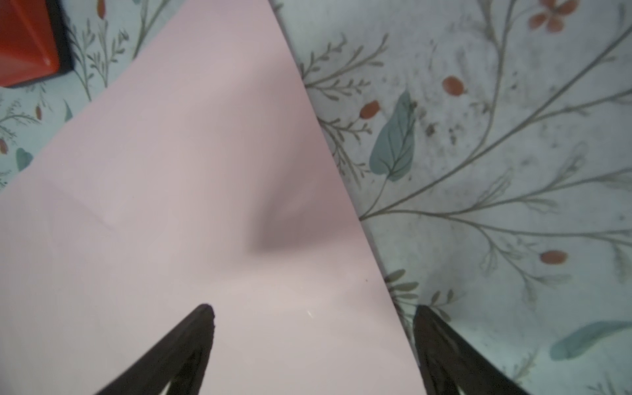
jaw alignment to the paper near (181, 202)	7 centimeters to the left, 3 centimeters up
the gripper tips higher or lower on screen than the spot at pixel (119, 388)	higher
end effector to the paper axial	5 centimeters
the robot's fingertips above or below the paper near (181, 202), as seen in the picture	below
